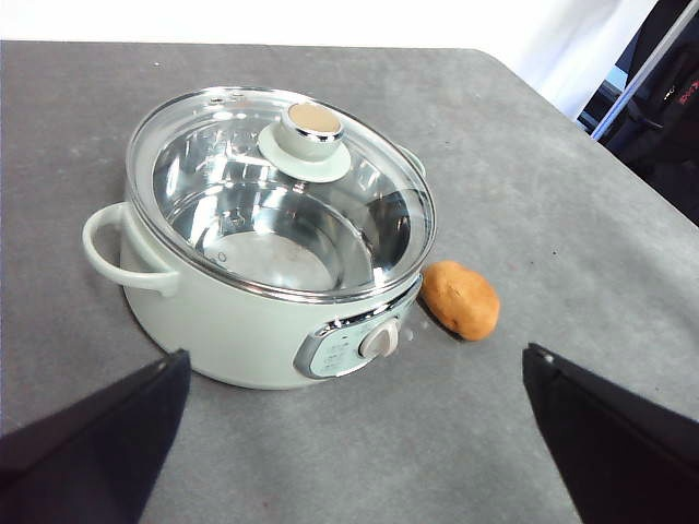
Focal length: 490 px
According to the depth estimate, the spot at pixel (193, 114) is forty-one centimetres from the camera.
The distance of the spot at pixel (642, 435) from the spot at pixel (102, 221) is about thirty-three centimetres.
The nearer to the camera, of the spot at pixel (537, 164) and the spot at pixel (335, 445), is the spot at pixel (335, 445).
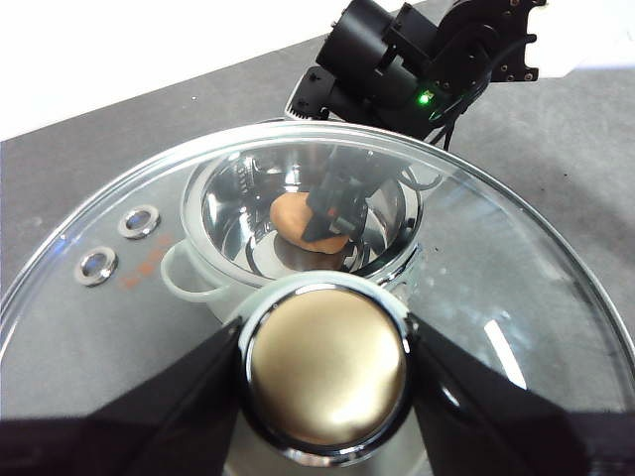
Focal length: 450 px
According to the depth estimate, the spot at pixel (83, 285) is nineteen centimetres from the camera.
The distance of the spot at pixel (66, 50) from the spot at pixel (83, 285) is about sixty-four centimetres.
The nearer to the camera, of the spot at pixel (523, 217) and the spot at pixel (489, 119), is the spot at pixel (523, 217).
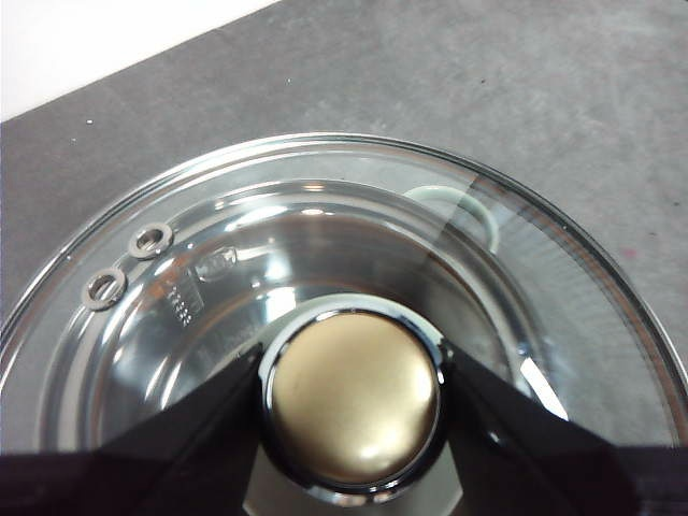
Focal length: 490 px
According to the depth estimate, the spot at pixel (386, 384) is eleven centimetres from the camera.
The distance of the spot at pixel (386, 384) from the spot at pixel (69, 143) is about fifty-three centimetres.
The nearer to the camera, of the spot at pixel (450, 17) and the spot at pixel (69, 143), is the spot at pixel (69, 143).
